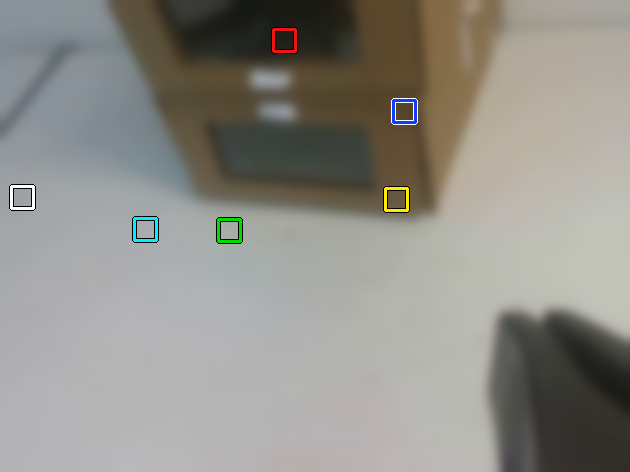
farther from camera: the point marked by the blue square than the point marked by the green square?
no
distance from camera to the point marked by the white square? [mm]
778
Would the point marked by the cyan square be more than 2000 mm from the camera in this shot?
no
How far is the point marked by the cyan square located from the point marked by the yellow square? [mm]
288
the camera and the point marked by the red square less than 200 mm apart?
no
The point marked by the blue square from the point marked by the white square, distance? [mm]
540
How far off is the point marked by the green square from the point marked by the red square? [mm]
223
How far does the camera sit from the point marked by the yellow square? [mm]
557
